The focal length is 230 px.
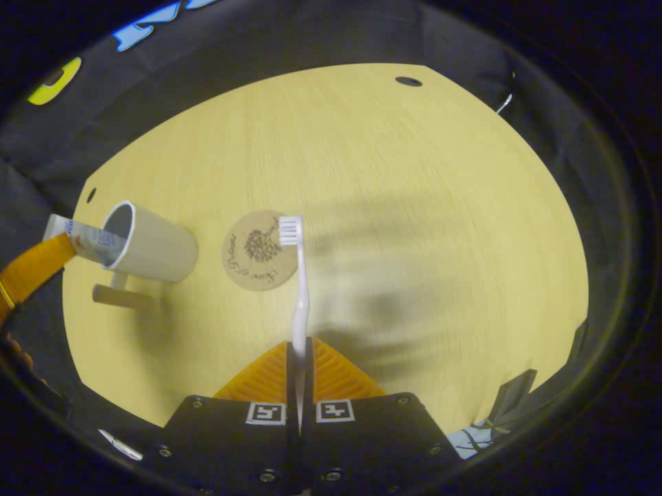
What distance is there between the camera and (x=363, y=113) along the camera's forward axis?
29.6cm

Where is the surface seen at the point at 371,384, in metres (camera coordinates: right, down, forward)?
(0.022, 0.074, 0.087)

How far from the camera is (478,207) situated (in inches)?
8.80

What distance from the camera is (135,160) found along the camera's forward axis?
1.230 feet

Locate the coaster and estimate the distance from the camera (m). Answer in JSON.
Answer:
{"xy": [256, 251], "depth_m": 0.231}

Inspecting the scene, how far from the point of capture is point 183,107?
402 mm

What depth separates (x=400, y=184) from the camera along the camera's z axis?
243 mm

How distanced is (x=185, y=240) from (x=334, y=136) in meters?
0.256

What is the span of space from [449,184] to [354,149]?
0.434 ft

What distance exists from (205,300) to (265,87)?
53.3 cm

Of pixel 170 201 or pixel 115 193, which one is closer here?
pixel 170 201

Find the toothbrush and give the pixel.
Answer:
(300, 289)

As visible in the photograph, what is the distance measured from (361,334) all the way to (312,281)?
7.7cm

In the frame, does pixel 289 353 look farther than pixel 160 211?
No

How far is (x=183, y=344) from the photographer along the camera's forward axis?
0.204m

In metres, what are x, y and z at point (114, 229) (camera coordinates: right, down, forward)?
(-0.246, -0.027, 0.162)

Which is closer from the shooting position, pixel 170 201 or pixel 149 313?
pixel 149 313

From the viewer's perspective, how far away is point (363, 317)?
200 mm

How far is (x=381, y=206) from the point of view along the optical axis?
0.237m
